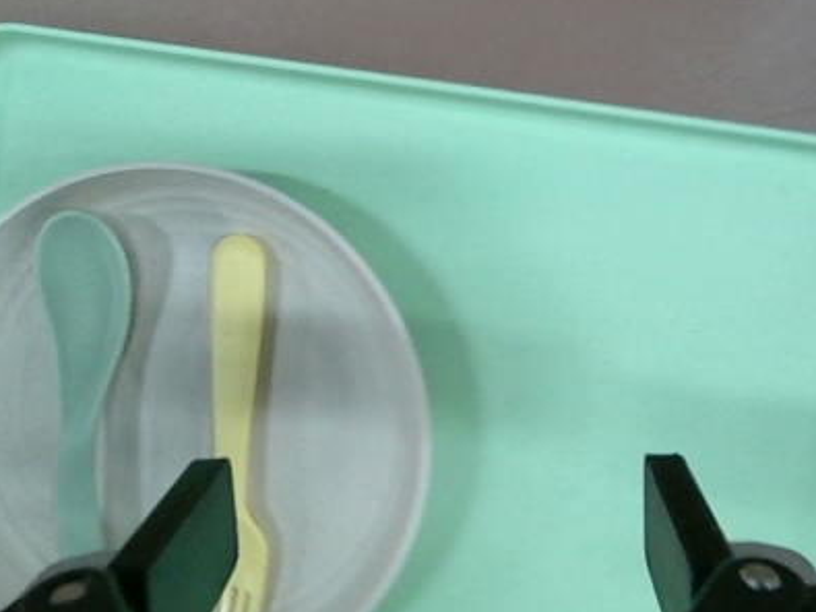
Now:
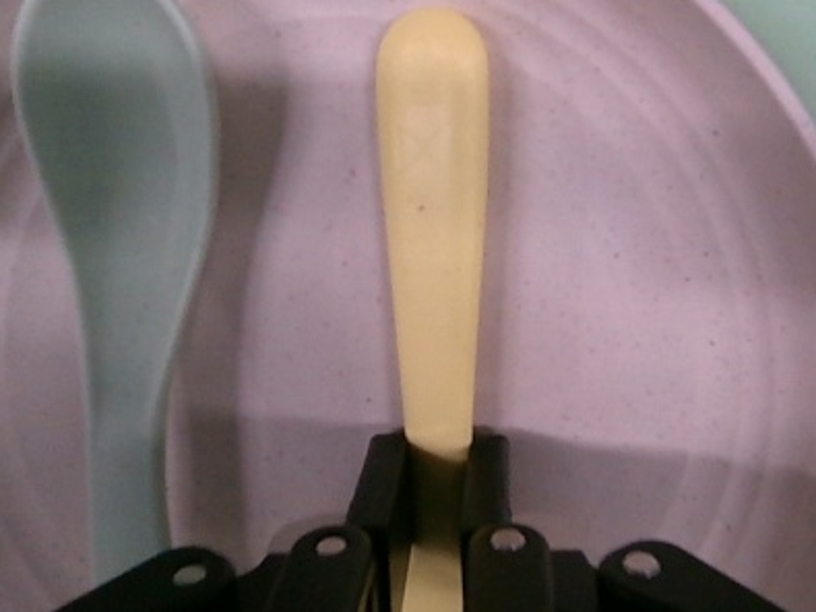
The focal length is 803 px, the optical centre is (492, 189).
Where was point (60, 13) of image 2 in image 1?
[58, 232]
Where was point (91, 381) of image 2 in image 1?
[61, 409]
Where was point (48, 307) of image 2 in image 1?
[44, 370]
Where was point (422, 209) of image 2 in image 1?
[226, 332]
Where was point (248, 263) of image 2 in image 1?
[147, 352]
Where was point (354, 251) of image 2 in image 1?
[201, 348]
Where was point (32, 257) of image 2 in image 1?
[37, 344]
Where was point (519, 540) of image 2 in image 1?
on the gripper
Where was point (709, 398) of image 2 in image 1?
[379, 435]
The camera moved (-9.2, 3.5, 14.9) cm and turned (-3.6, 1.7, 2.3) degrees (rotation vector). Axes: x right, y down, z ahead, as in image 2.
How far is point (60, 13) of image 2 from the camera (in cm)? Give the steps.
Same point in image 1: (58, 232)
Lens distortion: small
With the camera's turn undone = (58, 232) rotated by (3.6, -1.7, -2.3) degrees = (29, 200)
Disparity in y = 200 - 13 = 187 px
Pixels from centre = 200 - 189 = 11 px
Depth = (focal length · move down - pixels from centre · move ahead) / disparity = (803 · 3.5 - 11 · 14.9) / 187 = (2810.5 - 163.9) / 187 = 2646.6 / 187 = 14.2 cm
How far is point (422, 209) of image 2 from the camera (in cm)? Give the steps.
Same point in image 1: (226, 332)
Lens distortion: small
With the camera's turn undone = (226, 332) rotated by (3.6, -1.7, -2.3) degrees = (207, 293)
Disparity in x = 207 - 422 = -215 px
Pixels from centre = 207 - 492 = -285 px
Depth = (focal length · move right - pixels from centre · move ahead) / disparity = (803 · (-9.2) - (-285) · 14.9) / (-215) = (-7387.6 - (-4246.5)) / (-215) = -3141.1 / (-215) = 14.6 cm
